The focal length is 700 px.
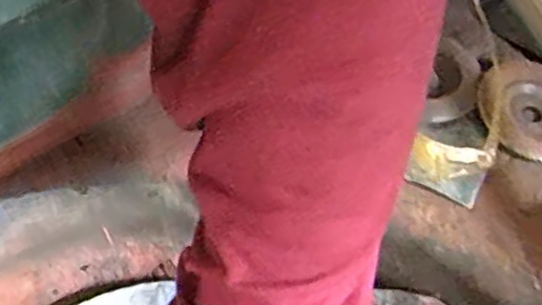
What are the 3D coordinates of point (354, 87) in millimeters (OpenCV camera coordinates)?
(29, -23, 255)

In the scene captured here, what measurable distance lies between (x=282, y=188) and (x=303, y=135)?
2.5 cm

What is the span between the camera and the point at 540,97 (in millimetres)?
540

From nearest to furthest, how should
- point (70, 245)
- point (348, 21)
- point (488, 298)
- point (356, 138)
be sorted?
point (348, 21)
point (356, 138)
point (488, 298)
point (70, 245)

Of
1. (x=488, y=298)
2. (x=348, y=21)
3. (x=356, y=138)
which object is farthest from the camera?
(x=488, y=298)

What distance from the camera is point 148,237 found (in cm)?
55.9

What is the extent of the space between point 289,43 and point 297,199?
0.211 feet

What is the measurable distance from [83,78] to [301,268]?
0.22 m

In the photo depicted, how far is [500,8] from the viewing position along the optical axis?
541 millimetres

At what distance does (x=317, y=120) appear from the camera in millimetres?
261

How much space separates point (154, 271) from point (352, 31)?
38.0 centimetres

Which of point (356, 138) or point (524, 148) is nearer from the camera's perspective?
point (356, 138)

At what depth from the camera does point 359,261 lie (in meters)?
0.30

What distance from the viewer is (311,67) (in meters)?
0.25

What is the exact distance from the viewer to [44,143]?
471 mm

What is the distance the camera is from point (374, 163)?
281mm

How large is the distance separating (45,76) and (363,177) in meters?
0.22

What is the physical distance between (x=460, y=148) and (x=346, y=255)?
18.1 centimetres

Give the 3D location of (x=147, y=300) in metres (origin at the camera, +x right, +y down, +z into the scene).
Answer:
(-0.098, 0.117, 0.548)

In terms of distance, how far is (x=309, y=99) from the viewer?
0.847ft

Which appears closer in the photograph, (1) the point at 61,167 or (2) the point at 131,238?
(1) the point at 61,167

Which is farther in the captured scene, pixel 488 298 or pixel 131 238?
pixel 131 238

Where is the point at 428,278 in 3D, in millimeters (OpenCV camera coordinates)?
(107, 87, 498)
